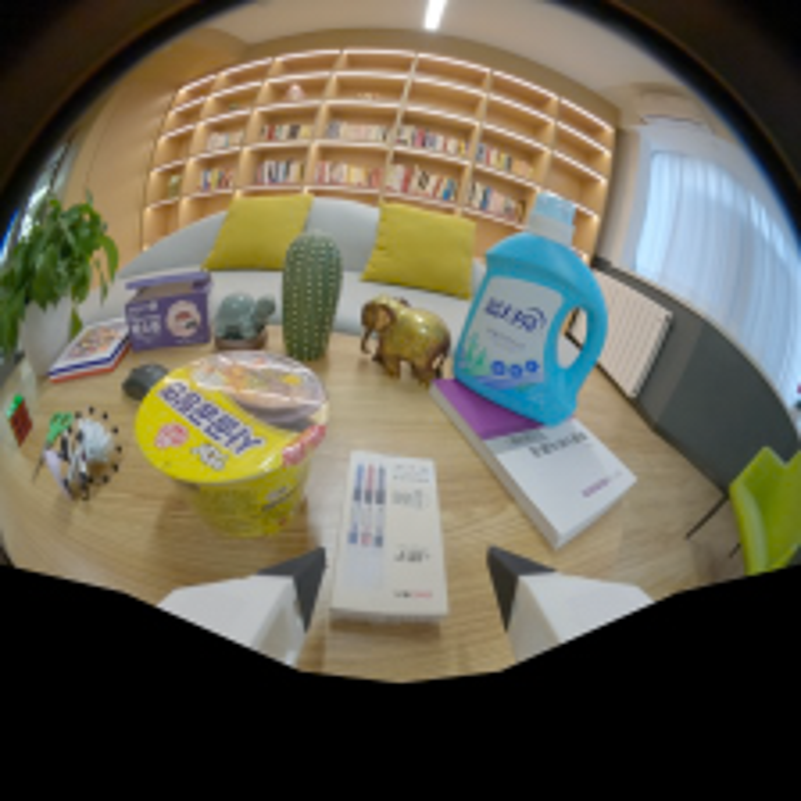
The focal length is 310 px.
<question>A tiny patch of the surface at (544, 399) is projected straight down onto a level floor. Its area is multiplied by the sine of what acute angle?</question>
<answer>roughly 16 deg</answer>
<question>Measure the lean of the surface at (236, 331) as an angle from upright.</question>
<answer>roughly 14 deg</answer>
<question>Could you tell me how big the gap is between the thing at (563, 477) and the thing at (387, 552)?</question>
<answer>roughly 0.08 metres</answer>
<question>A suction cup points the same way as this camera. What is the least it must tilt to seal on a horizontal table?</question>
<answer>roughly 56 deg</answer>
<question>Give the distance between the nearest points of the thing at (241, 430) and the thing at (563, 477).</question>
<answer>roughly 0.18 metres</answer>
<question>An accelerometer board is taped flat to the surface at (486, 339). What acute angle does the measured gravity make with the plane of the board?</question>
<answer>roughly 4 deg</answer>
